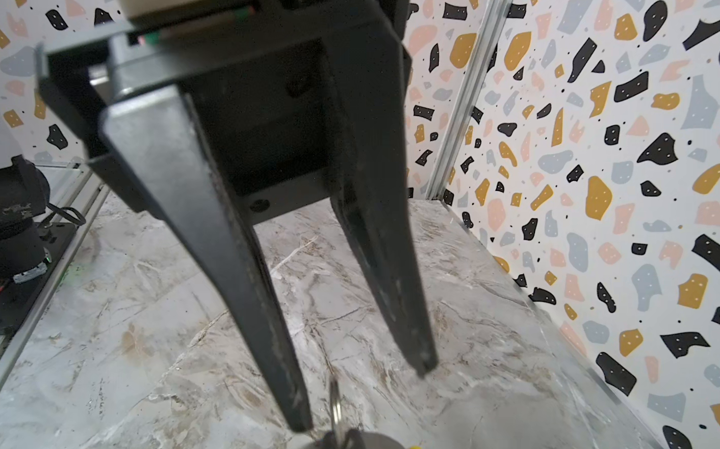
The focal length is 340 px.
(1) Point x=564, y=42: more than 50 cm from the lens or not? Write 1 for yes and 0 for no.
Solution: 1
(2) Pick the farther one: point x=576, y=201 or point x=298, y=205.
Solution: Point x=576, y=201
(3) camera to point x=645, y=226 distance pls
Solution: 49.1 cm
